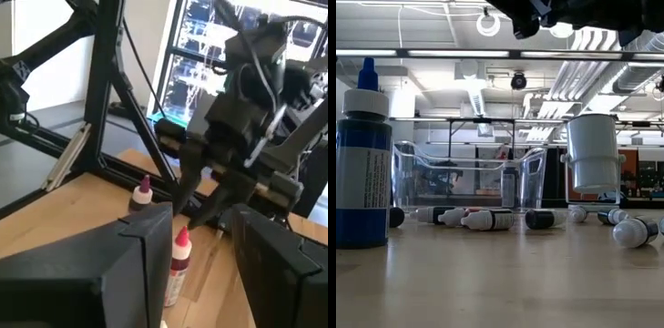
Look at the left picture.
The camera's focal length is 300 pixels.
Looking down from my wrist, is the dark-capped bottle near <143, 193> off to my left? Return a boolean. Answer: True
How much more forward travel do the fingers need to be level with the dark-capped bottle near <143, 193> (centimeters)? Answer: 29.6
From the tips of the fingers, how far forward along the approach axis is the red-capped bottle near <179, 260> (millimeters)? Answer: 193
